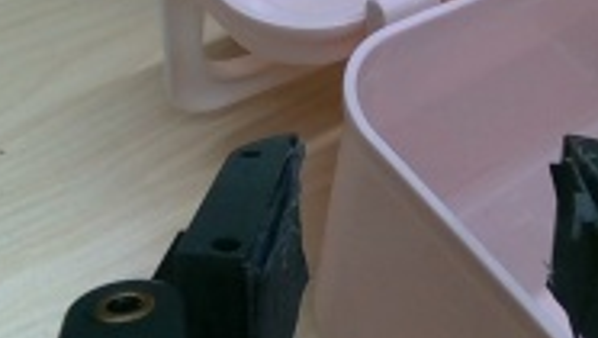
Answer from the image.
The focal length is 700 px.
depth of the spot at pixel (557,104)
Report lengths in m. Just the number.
0.288
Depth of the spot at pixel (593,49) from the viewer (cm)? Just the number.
26.7
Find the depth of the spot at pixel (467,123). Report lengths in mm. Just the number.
250
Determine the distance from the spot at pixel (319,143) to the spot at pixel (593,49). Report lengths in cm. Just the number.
12.2
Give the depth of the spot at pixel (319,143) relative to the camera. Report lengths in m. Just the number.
0.314
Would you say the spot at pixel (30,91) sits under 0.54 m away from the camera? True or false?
true
